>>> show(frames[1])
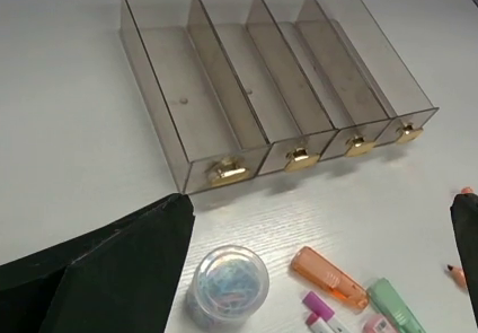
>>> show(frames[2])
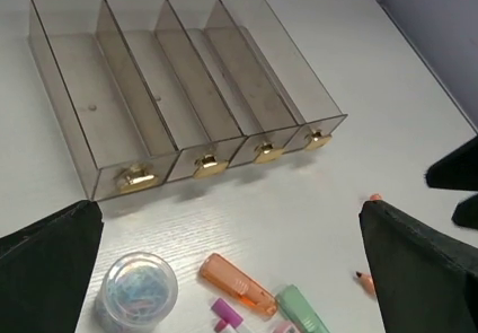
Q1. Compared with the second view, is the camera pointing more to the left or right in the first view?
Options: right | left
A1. left

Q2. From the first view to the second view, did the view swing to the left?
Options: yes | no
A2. no

